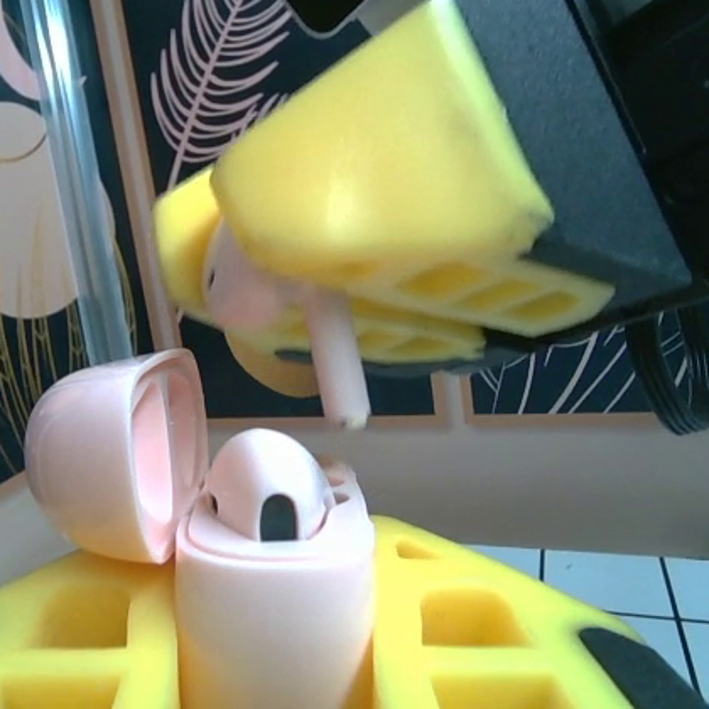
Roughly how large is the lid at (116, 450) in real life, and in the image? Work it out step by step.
True span ~ 2.0 cm
Endpoints: (106, 365), (130, 559)
Span in the image = sqrt((130 - 106)**2 + (559 - 365)**2) = 195 px
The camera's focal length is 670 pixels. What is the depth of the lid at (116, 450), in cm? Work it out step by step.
Depth = focal length * true span / span in the image = 670 * 2.0 / 195 = 6.9 cm
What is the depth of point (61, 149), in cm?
83.3
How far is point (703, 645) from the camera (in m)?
0.487
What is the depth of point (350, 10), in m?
0.153
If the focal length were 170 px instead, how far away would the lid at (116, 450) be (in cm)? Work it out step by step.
Depth = focal length * true span / span in the image = 170 * 2.0 / 195 = 1.7 cm
